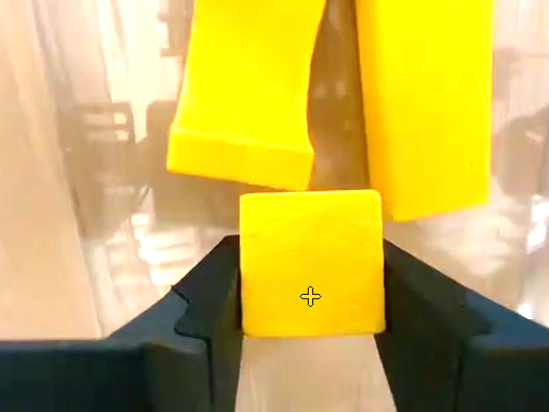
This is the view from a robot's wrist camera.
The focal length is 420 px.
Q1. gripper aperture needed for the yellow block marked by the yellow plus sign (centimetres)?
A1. ~3.0 cm.

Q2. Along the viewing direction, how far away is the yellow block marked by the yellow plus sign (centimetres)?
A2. ~8.7 cm.

